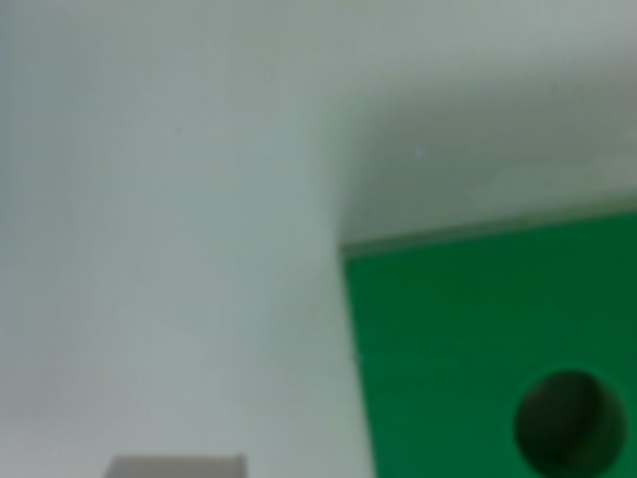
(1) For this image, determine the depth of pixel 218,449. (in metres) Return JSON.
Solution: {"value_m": 0.232}
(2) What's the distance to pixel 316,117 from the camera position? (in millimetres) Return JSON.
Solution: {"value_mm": 227}
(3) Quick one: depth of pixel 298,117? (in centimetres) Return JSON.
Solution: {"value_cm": 22.7}
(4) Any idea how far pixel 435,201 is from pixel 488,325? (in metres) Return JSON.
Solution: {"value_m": 0.034}
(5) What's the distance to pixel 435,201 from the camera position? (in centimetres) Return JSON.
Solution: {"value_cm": 22.9}
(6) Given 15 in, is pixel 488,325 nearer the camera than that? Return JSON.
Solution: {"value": true}
